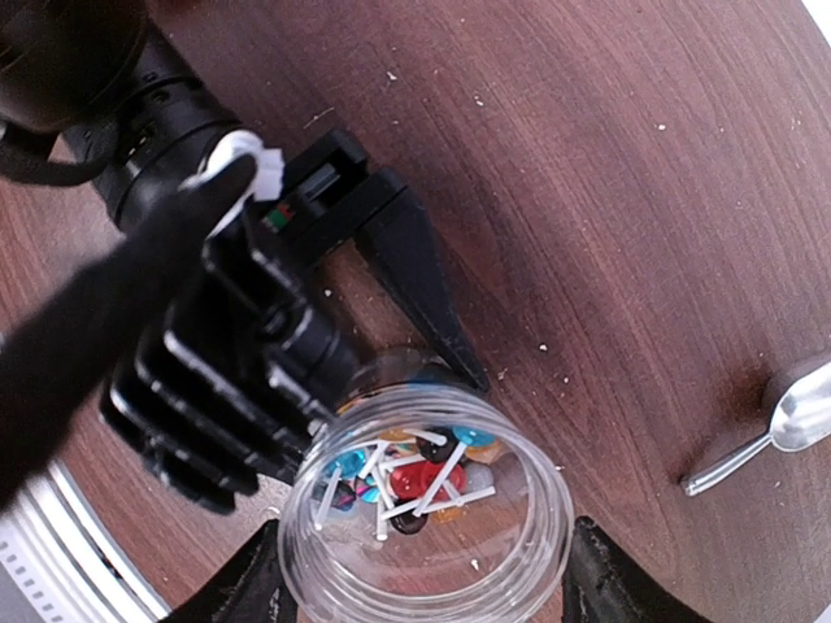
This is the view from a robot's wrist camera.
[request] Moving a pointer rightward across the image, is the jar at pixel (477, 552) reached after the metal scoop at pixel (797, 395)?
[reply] No
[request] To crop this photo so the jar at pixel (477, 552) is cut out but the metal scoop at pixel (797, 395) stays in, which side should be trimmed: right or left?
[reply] Left
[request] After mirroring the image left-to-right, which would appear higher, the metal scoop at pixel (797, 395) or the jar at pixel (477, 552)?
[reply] The metal scoop
